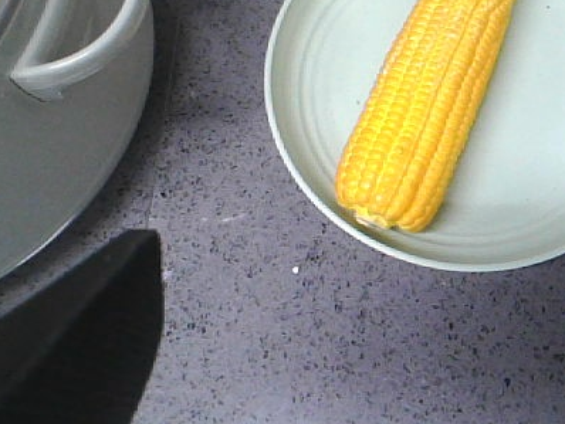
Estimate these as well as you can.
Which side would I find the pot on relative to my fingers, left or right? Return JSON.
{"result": "left"}
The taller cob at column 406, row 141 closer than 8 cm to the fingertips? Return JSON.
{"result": false}
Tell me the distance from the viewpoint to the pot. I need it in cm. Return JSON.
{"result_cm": 26.5}
